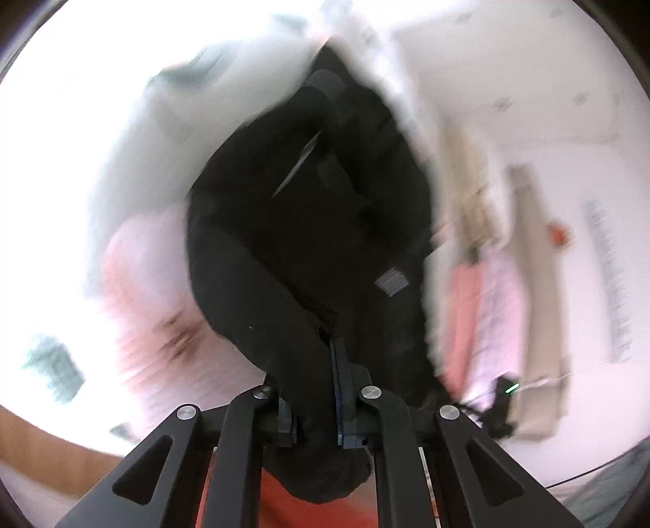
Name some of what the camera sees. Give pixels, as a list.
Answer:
- black jacket [309, 228]

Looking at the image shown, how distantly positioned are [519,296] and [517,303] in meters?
0.046

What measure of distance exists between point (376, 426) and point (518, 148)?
2672 mm

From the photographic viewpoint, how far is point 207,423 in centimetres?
6.2

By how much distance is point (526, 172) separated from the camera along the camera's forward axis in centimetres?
128.5

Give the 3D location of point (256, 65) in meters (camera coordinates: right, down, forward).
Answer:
(-0.091, -0.293, 0.248)

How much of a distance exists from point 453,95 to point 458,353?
1964mm

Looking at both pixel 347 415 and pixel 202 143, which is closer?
pixel 347 415

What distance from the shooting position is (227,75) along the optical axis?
215 millimetres

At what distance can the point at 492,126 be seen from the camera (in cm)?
152.8

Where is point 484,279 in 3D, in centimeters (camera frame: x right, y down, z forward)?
(64.4, 1.1, 84.4)

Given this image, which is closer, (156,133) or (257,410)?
(257,410)

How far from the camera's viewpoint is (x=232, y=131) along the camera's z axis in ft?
0.746

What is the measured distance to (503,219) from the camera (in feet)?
3.474

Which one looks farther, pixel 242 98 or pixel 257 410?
pixel 242 98

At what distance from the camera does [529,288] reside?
1111 mm

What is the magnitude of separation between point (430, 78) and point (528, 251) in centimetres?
149.4

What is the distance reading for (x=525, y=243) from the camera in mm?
1200
